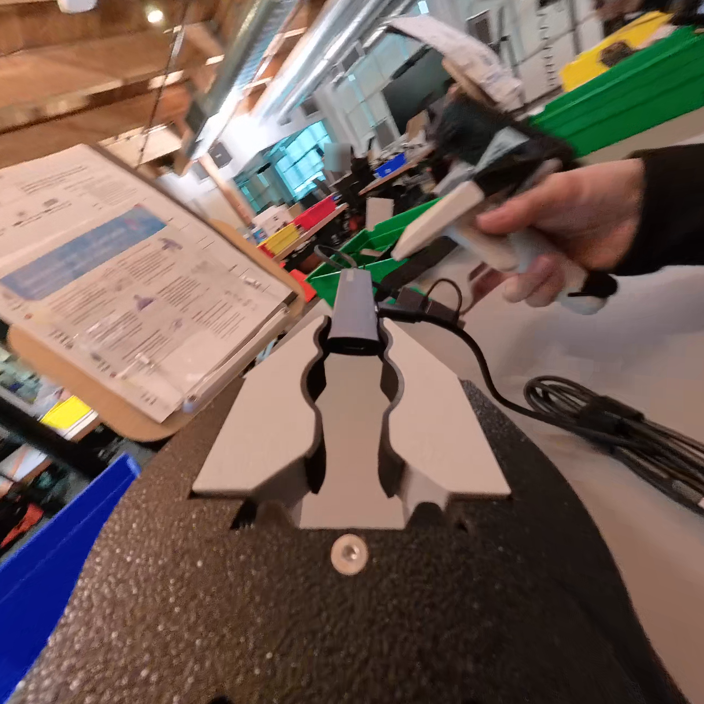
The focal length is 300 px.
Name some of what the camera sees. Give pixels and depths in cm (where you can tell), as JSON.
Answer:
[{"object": "pale tabletop", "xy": [571, 343], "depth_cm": 27.1}, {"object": "slim dark-grey metal adapter", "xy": [353, 308], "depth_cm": 14.4}, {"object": "thin black cable", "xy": [483, 367]}]

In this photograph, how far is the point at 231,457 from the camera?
0.07 m

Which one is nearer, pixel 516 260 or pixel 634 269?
pixel 516 260

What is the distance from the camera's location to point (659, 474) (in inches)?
6.52

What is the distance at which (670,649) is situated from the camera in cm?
12.5

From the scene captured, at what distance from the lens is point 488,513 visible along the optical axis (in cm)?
6.0

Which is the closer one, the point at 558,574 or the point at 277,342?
the point at 558,574

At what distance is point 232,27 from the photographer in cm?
410.4

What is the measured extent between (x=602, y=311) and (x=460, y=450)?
302mm

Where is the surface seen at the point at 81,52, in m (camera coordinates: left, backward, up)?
(2.954, -3.227, 3.266)

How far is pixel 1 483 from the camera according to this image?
115.9 centimetres

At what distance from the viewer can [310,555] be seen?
0.164ft

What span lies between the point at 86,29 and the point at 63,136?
1.49 meters

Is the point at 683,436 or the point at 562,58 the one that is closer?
the point at 683,436

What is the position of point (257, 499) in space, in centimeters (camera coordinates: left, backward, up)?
(2.0, -6.3, -3.2)

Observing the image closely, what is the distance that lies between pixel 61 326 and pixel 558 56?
647.9 cm

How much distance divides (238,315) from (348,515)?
0.33m

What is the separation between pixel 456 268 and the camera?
251 mm
